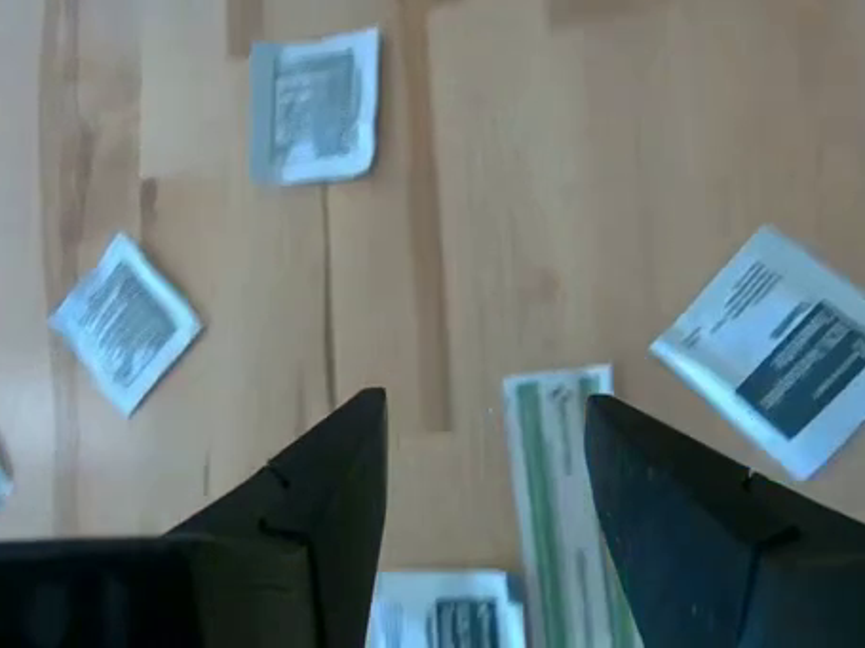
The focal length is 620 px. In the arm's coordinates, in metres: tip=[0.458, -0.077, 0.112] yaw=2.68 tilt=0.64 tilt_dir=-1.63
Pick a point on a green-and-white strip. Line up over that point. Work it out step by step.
Green-and-white strip: pixel (552, 496)
Spot straight below the gripper: (551, 435)
Gap right in the image ≈ 0.000 m
Gap up in the image ≈ -0.019 m
Image right, in the arm's axes = (cos(yaw), sin(yaw)) = (cos(2.68), sin(2.68)) = (-0.895, 0.445)
Image up, in the arm's axes = (-sin(yaw), cos(yaw)) = (-0.445, -0.895)
Move = gap right × image right + gap up × image up = 0.000 × (-0.895, 0.445) + (-0.019) × (-0.445, -0.895) = (0.008, 0.017) m
Goal = tip + move = (0.458, -0.077) + (0.008, 0.017) = (0.466, -0.060) m
Distance to move = √(0.008² + 0.017²) = 0.019 m
Lined up before the move (within 0.02 m)? 0.019 < 0.02, so yes
